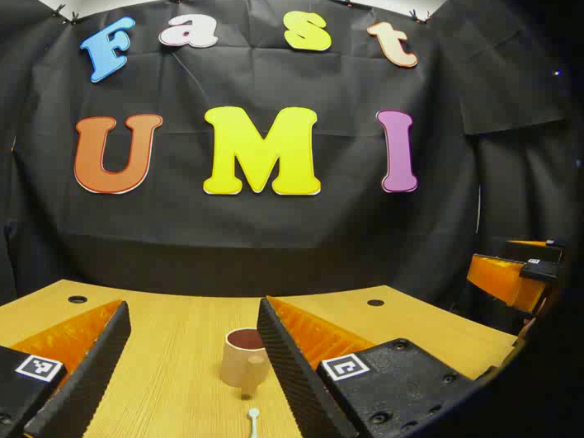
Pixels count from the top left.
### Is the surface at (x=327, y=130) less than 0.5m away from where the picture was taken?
nope

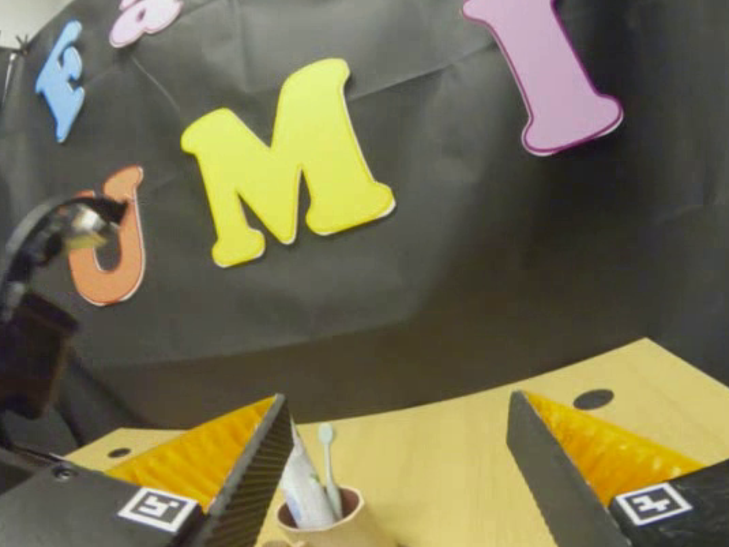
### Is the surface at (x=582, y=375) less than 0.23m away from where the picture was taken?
nope

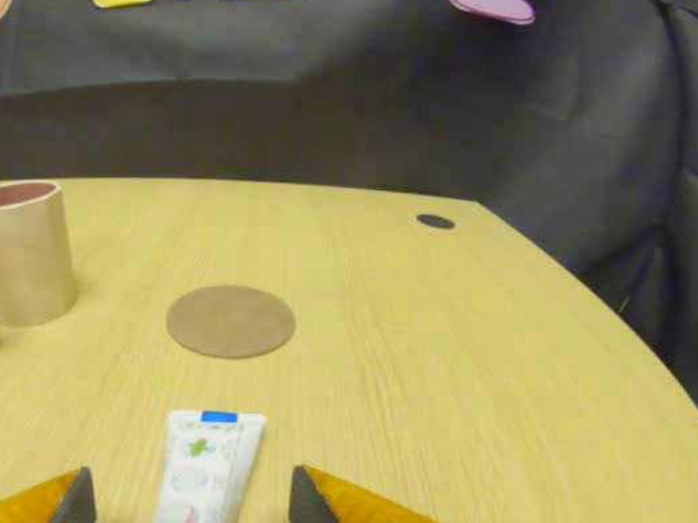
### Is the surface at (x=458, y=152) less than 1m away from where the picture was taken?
yep

